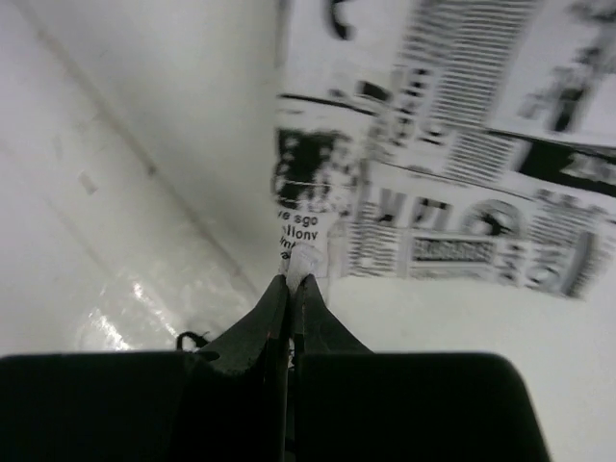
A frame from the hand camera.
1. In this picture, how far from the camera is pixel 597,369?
31.7 cm
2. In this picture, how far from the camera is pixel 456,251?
30.0 cm
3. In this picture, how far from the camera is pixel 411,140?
27.7 cm
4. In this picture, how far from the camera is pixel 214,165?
30.5 cm
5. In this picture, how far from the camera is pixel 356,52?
25.6 cm
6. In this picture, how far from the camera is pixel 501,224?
28.9 cm
